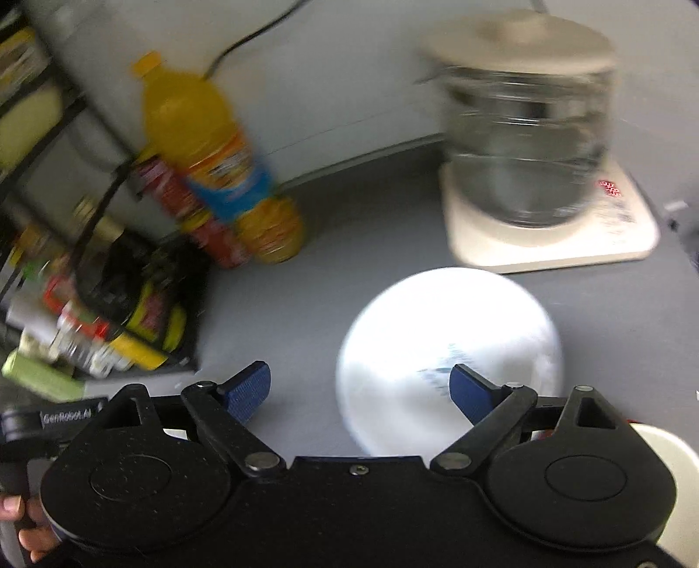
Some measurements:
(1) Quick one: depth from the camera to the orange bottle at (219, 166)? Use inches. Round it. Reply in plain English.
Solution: 10 inches.
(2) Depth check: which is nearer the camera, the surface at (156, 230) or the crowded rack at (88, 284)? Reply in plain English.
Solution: It's the crowded rack at (88, 284).
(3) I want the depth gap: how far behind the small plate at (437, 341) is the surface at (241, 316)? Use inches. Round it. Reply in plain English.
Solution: 5 inches more distance.
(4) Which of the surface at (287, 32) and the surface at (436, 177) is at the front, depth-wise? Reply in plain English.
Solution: The surface at (287, 32) is closer.
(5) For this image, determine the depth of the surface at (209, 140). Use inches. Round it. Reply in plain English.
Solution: About 10 inches.
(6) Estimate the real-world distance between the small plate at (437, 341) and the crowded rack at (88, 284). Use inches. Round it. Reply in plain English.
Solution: They're about 13 inches apart.
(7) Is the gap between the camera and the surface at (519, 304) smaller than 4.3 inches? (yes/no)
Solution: No
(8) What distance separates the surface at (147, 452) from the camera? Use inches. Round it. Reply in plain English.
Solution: Maybe 2 inches.
